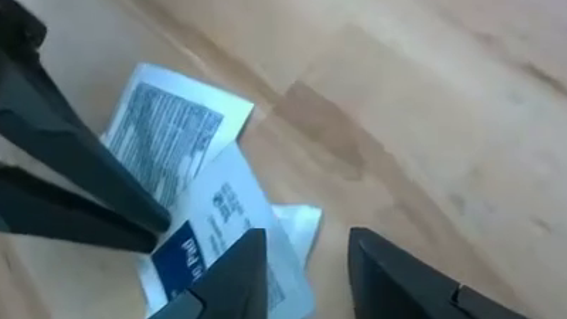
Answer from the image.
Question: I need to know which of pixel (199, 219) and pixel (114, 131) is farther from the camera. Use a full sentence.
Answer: Of pixel (199, 219) and pixel (114, 131), the one sitting further away is pixel (114, 131).

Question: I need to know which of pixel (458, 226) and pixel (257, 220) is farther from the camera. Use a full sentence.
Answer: Of pixel (458, 226) and pixel (257, 220), the one sitting further away is pixel (257, 220).

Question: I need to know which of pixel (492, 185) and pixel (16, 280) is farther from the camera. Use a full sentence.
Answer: Of pixel (492, 185) and pixel (16, 280), the one sitting further away is pixel (16, 280).

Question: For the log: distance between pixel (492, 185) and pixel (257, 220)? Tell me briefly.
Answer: Straight-line distance, pixel (492, 185) to pixel (257, 220): 58 mm.

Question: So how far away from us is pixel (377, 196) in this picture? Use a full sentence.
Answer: Pixel (377, 196) has a depth from the camera of 112 mm.

